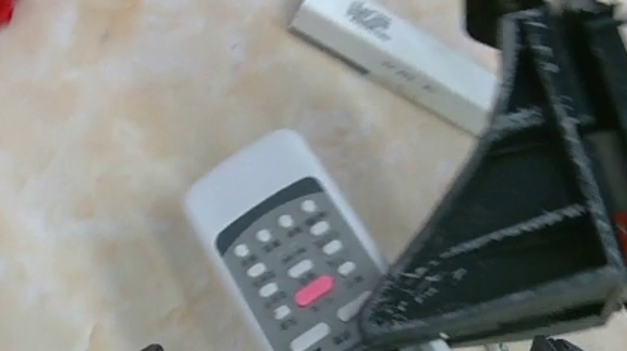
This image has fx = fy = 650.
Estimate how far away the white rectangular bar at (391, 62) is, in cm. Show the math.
Real span ≈ 3.7 cm
Edge pixels: (380, 83), (413, 26)
Span in pixels = √((413 - 380)² + (83 - 26)²) = 66 px
Distance = focal length · real span / span in pixels = 650 · 3.7 / 66 = 36.4 cm
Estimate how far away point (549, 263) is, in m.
0.20
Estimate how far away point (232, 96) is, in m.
0.34
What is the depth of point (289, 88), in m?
0.35
